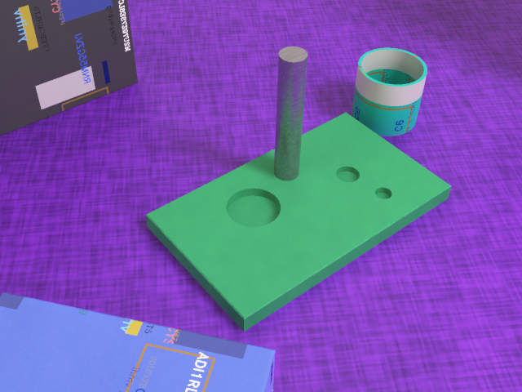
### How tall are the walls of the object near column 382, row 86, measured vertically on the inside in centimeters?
3 cm

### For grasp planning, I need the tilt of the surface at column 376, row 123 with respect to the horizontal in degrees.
89°

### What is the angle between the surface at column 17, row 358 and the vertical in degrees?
90°

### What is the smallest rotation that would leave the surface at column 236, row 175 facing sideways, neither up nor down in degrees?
90°

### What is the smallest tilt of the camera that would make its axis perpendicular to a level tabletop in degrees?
46°

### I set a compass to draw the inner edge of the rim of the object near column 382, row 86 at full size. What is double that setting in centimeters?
3 cm

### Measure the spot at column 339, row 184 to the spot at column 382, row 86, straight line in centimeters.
6 cm

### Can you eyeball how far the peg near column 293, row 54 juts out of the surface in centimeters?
6 cm

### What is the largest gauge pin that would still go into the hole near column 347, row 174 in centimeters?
1 cm

